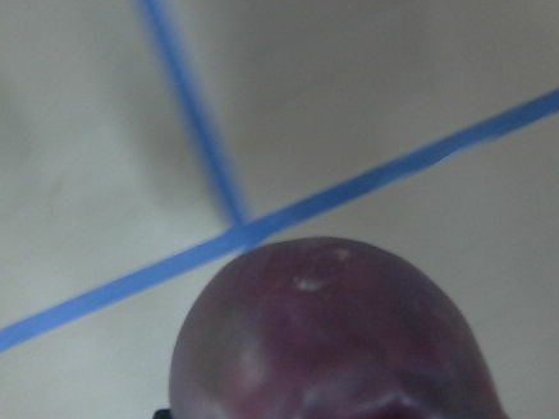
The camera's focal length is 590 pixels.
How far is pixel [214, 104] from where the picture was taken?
approx. 26.7 cm
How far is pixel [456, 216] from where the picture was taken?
approx. 29.0 cm
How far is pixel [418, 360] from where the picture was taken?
approx. 13.1 cm
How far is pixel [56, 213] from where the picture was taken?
approx. 27.2 cm
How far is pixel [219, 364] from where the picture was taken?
approx. 13.6 cm
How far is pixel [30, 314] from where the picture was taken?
approx. 28.1 cm
